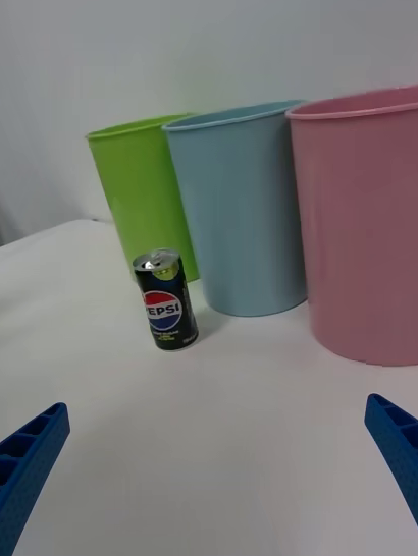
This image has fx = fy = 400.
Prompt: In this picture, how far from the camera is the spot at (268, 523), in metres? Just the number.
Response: 0.248

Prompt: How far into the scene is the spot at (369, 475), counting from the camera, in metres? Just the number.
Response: 0.266

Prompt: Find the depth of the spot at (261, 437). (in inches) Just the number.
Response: 12.4

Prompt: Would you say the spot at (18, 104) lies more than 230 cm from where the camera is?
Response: no

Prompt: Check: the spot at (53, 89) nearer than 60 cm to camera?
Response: no

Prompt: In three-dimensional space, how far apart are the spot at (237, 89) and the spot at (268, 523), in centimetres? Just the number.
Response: 50.5

